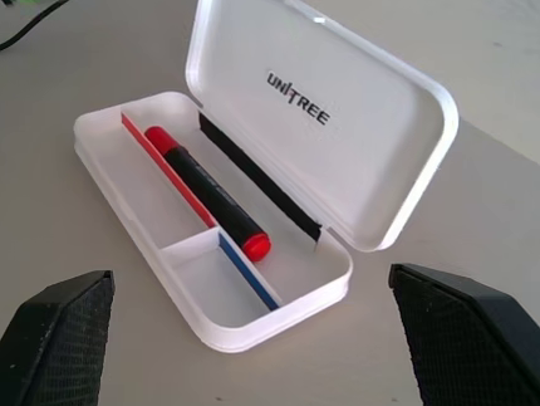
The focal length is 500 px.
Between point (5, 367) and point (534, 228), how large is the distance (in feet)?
1.020

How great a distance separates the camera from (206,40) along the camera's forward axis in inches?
13.20

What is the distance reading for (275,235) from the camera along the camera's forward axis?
280 millimetres

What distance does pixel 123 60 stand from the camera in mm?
412

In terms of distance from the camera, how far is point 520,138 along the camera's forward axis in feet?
1.247

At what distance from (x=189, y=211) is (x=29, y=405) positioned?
230 millimetres

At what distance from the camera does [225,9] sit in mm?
312

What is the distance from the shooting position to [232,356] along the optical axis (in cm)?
22.3

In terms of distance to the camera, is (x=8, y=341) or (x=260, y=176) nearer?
(x=8, y=341)

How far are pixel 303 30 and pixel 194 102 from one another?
4.33 inches

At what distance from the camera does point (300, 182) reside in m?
0.287

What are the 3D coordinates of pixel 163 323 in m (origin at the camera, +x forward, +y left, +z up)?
(0.232, 0.051, -0.058)

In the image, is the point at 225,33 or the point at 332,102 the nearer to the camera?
the point at 332,102

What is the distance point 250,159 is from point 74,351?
23.7 centimetres

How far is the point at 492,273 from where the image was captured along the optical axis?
277 millimetres

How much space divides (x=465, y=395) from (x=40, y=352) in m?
0.063

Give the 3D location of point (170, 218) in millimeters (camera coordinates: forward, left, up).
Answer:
(281, 57, -9)

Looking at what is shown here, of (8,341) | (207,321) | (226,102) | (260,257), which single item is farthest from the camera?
(226,102)

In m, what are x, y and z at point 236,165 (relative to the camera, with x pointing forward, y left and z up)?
(0.320, 0.022, 0.024)

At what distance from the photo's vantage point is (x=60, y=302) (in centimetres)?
7.6

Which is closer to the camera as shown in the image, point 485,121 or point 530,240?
point 530,240

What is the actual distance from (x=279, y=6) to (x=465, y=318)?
0.757 feet

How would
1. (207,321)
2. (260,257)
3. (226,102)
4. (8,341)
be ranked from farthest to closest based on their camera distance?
(226,102)
(260,257)
(207,321)
(8,341)
